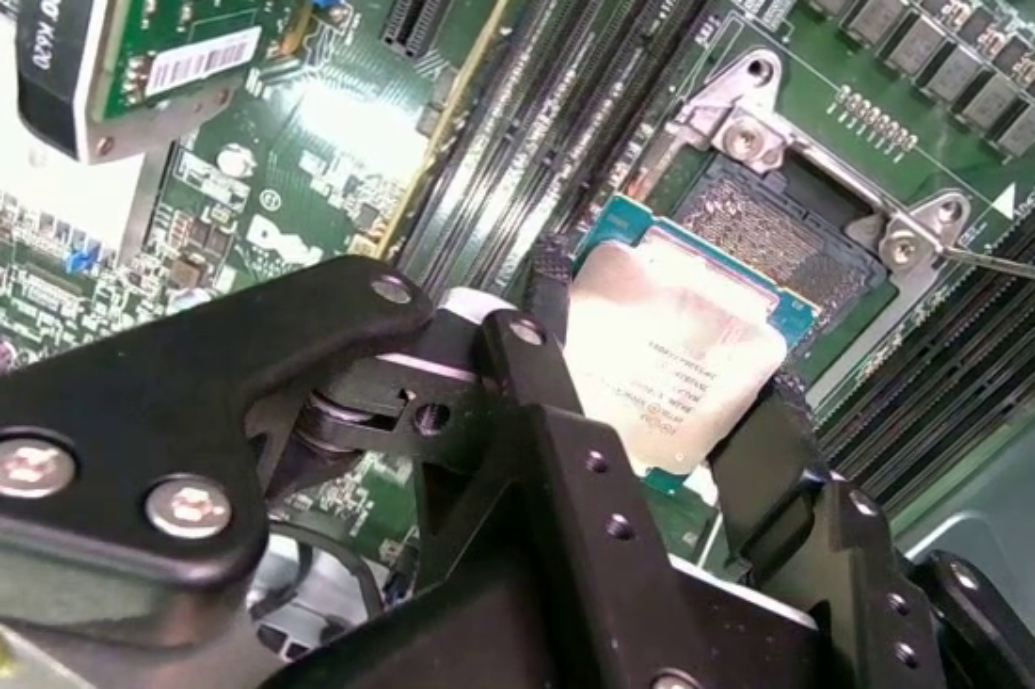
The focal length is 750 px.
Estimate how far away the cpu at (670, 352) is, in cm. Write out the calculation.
Real span ≈ 4.3 cm
Endpoints: (571, 286), (750, 405)
Span in pixels = √((750 − 571)² + (405 − 286)²) = 215 px
Distance from the camera = focal length × real span ÷ span in pixels = 750 × 4.3 ÷ 215 = 15.0 cm
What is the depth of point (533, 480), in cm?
8.2
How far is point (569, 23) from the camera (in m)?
0.156
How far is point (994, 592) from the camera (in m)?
0.115
